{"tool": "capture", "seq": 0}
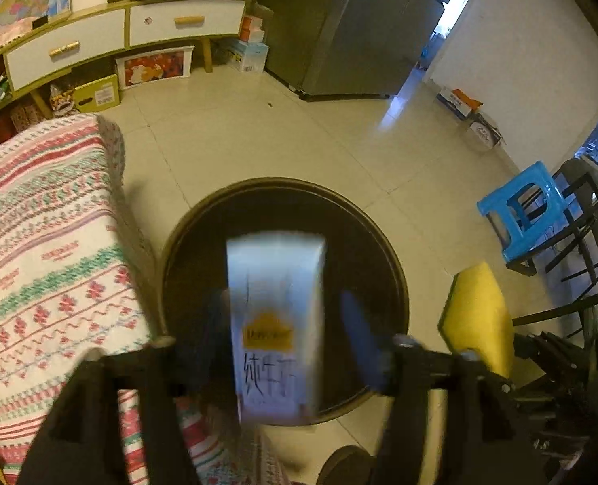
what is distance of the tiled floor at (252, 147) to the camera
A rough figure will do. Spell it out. Seventy centimetres
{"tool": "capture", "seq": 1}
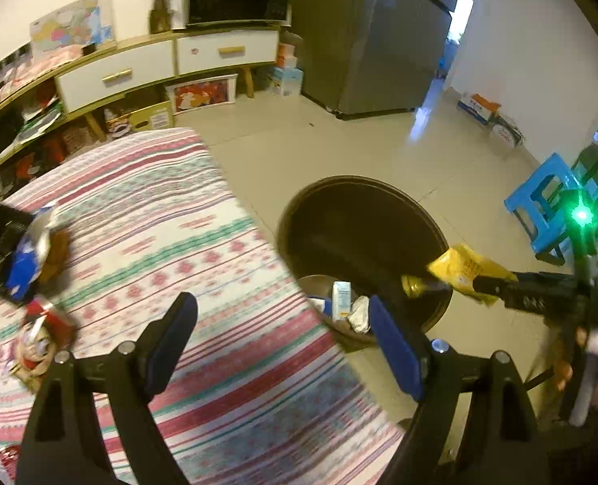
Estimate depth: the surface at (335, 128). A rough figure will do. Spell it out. One hundred one centimetres
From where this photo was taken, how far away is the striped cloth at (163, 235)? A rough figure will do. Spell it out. Twenty-three centimetres
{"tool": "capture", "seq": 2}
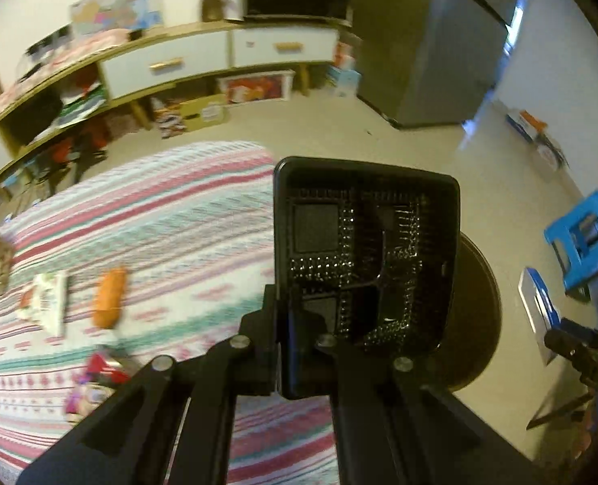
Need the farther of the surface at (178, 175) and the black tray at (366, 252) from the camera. The surface at (178, 175)
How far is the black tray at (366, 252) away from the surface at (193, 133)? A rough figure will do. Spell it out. Ninety centimetres
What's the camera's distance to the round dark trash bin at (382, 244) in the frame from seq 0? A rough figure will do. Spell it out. Twenty-eight centimetres
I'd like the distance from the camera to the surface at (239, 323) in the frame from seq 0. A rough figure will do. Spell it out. Ten centimetres
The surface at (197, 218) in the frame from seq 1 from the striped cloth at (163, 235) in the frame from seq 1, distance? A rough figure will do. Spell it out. Four centimetres
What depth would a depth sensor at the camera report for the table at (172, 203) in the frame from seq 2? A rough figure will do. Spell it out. Twenty-six centimetres
